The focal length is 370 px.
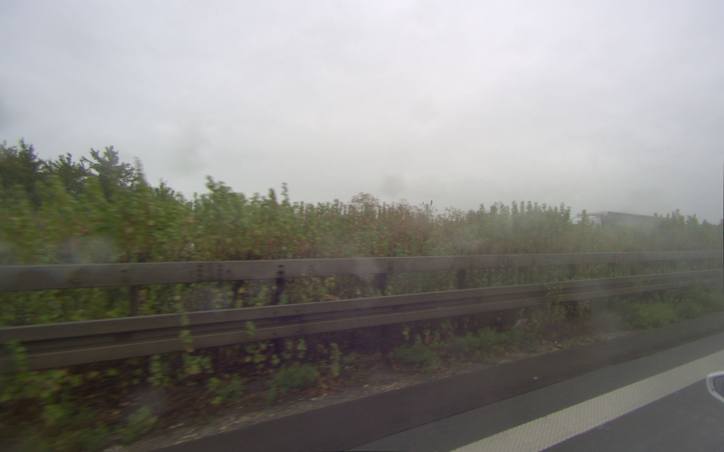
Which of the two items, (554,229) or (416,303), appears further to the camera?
(554,229)

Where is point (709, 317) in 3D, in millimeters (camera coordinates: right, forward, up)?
(6974, 7521, -1729)

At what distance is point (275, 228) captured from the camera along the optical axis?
151 inches

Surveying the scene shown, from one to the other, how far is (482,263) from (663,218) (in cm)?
563

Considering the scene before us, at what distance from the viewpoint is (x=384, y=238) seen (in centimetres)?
491

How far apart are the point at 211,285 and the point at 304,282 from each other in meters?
0.95

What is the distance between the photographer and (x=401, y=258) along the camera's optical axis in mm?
4569

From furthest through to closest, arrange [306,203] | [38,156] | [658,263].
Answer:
[38,156] → [658,263] → [306,203]

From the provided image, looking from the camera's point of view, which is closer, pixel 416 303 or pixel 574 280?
pixel 416 303

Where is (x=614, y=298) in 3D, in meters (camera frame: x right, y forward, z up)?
(4.42, 6.55, -1.18)

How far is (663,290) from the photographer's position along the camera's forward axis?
723 centimetres

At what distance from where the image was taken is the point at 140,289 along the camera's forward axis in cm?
327

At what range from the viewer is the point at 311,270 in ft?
13.3

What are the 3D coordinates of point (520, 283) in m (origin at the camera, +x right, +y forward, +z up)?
(2.32, 5.52, -0.78)

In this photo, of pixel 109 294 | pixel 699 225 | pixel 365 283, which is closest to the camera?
pixel 109 294

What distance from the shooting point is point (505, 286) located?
5352 mm

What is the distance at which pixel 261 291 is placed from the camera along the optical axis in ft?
12.9

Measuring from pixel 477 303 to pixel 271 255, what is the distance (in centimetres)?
278

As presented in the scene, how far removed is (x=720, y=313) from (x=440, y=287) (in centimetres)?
721

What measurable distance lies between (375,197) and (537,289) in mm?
2775

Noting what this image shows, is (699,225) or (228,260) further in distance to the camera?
(699,225)

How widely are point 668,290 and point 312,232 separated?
25.3 ft

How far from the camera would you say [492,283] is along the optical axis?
210 inches
